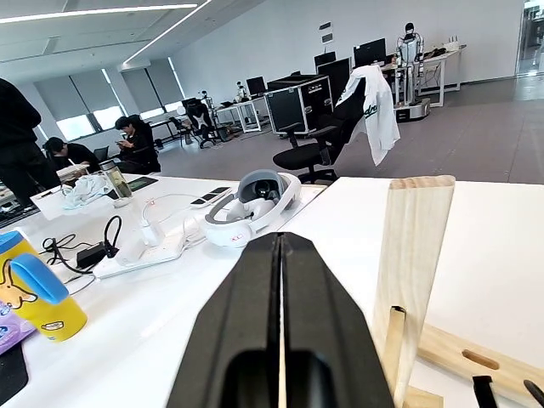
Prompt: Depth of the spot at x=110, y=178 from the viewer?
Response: 93.7 cm.

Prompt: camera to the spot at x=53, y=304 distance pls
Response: 36.9 cm.

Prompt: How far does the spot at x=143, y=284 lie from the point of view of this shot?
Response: 46.8 cm.

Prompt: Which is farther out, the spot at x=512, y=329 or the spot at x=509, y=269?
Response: The spot at x=509, y=269.

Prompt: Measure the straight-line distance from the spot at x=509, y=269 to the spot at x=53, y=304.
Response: 62.3 cm.

